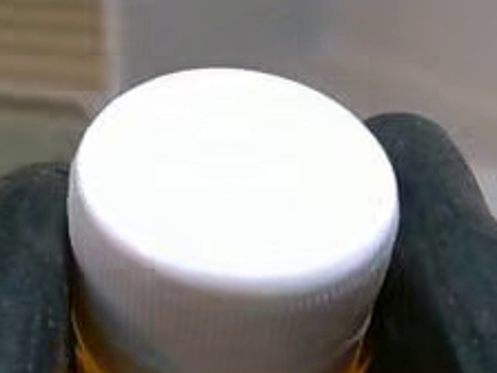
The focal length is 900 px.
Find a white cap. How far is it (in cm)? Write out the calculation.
Pixel: (231, 207)
Edges: (70, 208), (379, 279)
Span in pixels = √((379 − 70)² + (279 − 208)²) = 317 px
True span ≈ 2.6 cm
Depth = focal length × true span ÷ span in pixels = 900 × 2.6 ÷ 317 = 7.4 cm
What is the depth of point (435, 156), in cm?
8.2
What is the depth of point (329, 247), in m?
0.07
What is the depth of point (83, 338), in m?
0.08
